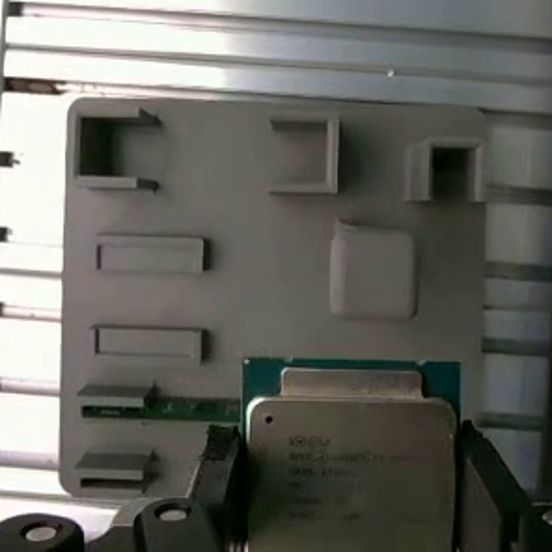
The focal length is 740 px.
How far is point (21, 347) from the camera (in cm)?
39.3
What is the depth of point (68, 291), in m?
0.382
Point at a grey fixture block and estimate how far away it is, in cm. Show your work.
Pixel: (118, 252)
Edges: (97, 253), (203, 256)
Span in pixels = √((203 - 97)² + (256 - 253)²) = 106 px
Actual span ≈ 5.4 cm
Distance = focal length · actual span / span in pixels = 740 · 5.4 / 106 = 37.7 cm
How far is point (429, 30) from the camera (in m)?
0.387
